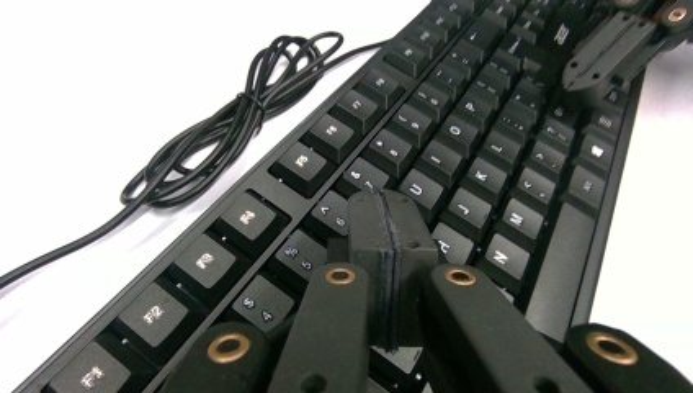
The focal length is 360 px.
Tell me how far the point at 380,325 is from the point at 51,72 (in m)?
0.189

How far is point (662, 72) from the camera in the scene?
0.239 meters

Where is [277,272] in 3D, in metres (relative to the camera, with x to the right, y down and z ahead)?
(-0.022, 0.024, 0.112)

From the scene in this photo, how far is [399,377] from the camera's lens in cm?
9.7

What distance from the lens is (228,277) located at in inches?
4.19

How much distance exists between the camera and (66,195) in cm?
13.4

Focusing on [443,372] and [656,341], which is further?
[656,341]

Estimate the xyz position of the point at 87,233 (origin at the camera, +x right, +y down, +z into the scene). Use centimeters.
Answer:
(-9.4, 1.3, 12.8)

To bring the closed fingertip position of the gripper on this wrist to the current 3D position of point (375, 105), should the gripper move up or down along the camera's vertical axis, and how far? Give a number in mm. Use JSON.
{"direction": "up", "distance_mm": 46}

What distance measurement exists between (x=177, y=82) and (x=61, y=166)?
63mm

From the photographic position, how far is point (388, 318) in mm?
79

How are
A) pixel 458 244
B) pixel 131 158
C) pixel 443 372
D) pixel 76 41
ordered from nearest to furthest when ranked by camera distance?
pixel 443 372 → pixel 458 244 → pixel 131 158 → pixel 76 41

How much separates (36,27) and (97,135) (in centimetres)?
8.3

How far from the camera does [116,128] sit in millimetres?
154

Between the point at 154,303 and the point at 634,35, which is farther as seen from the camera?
the point at 634,35

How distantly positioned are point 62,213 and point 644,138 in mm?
287

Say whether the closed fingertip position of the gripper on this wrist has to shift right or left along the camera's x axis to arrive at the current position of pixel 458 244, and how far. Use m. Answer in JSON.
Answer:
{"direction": "right", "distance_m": 0.030}

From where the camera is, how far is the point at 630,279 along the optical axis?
5.95 inches

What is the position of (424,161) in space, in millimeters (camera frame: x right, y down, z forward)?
(31, -14, 142)

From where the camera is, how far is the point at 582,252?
0.133 metres

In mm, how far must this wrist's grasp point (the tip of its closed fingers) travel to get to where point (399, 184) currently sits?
31

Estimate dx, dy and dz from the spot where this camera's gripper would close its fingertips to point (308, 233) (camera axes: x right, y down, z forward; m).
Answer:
(-0.023, 0.005, 0.006)

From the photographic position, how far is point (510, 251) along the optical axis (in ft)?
0.416

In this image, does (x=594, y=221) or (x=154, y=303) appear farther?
(x=594, y=221)

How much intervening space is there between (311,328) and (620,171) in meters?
0.175

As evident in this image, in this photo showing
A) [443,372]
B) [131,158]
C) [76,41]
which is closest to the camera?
[443,372]

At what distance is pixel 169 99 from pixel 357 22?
12.1cm
